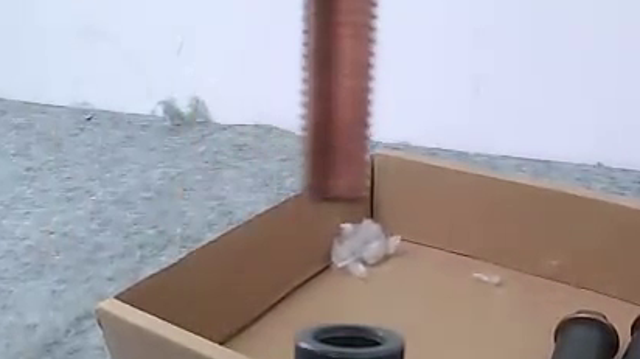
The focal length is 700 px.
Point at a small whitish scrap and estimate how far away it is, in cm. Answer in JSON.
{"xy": [361, 246], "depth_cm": 31.6}
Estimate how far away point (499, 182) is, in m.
0.297
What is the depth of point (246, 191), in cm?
40.0
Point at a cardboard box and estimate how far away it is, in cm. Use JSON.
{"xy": [274, 269], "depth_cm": 28.4}
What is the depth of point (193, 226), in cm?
36.3
